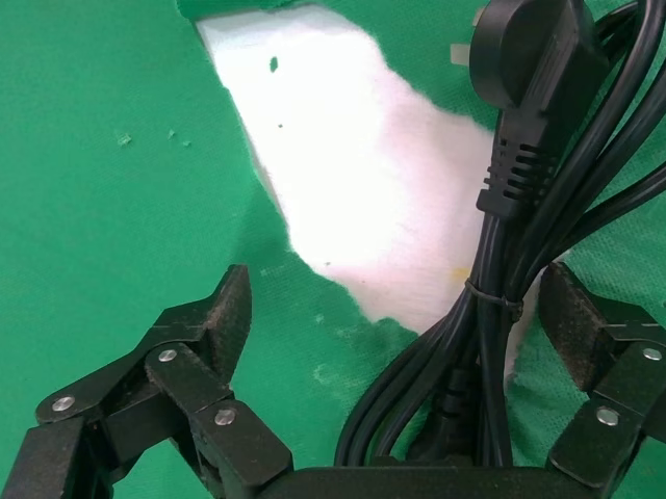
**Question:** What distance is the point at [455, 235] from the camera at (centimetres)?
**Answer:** 14.7 cm

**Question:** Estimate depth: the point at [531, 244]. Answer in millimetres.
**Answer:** 114 mm

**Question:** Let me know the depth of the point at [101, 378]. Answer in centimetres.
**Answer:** 10.5 cm

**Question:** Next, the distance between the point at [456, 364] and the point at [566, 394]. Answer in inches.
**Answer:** 1.7 in

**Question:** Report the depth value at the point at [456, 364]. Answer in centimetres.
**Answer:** 13.2 cm

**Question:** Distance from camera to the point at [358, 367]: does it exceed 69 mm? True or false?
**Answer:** true

